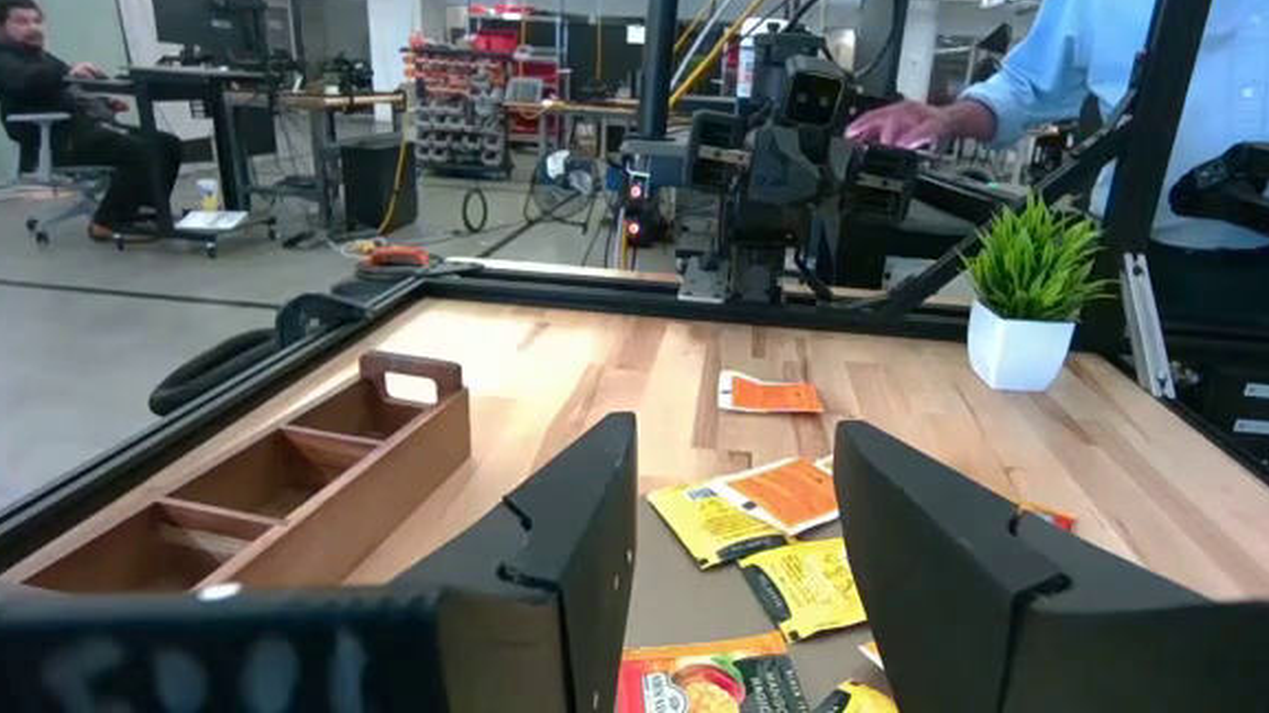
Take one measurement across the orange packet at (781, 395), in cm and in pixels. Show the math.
True size ≈ 7.5 cm
Opposite edges: (721, 389), (819, 399)
Apparent size = sqrt((819 - 721)^2 + (399 - 389)^2) = 99 px
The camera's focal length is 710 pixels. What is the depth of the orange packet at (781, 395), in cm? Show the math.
Depth = focal length * true size / apparent size = 710 * 7.5 / 99 = 53.8 cm
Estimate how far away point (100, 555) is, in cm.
29.0
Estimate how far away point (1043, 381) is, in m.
0.60
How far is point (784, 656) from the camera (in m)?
0.30
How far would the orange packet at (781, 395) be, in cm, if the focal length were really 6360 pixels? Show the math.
Depth = focal length * true size / apparent size = 6360 * 7.5 / 99 = 481.8 cm
